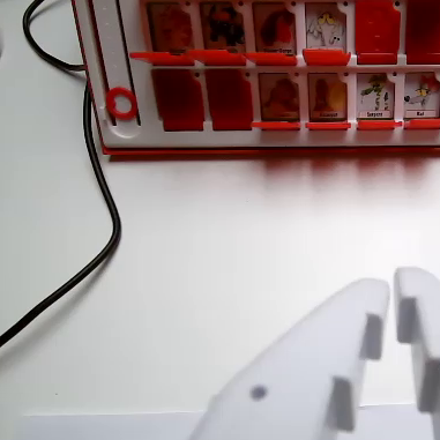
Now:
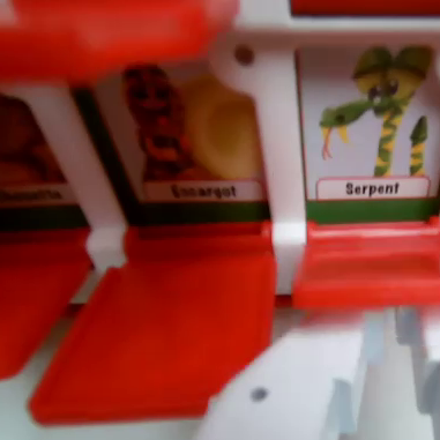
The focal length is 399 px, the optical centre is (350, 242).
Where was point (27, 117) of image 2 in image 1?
[293, 91]
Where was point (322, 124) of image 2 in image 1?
[361, 94]
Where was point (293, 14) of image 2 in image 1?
[357, 64]
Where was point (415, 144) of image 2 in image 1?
[385, 100]
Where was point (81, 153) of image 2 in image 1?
[305, 98]
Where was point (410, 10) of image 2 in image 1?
[380, 63]
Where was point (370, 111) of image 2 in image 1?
[373, 90]
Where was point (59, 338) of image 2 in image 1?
[277, 166]
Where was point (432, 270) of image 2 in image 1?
[390, 126]
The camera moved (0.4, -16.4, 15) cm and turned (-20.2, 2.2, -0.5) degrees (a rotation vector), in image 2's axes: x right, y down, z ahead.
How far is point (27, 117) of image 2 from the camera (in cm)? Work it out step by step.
Match in image 1: (293, 91)
Lens distortion: small
Corrected for the turn = (293, 91) rotated by (20.2, -2.2, 0.5) degrees = (264, -107)
Parallax in x = 264 - 27 = 237 px
Pixels from centre = 264 - 350 = -86 px
Depth = (focal length · move right - pixels from centre · move ahead) / parallax = (399 · 0.4 - (-86) · 15) / 237 = (159.6 - (-1290)) / 237 = 1449.6 / 237 = 6.1 cm
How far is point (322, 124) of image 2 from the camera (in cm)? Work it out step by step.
Match in image 1: (361, 94)
Lens distortion: small
Corrected for the turn = (361, 94) rotated by (20.2, -2.2, 0.5) degrees = (349, -99)
Parallax in y = -99 - 124 = -223 px
Pixels from centre = -99 - 242 = -341 px
Depth = (focal length · move down - pixels from centre · move ahead) / parallax = (399 · (-16.4) - (-341) · 15) / (-223) = (-6543.6 - (-5115)) / (-223) = -1428.6 / (-223) = 6.4 cm
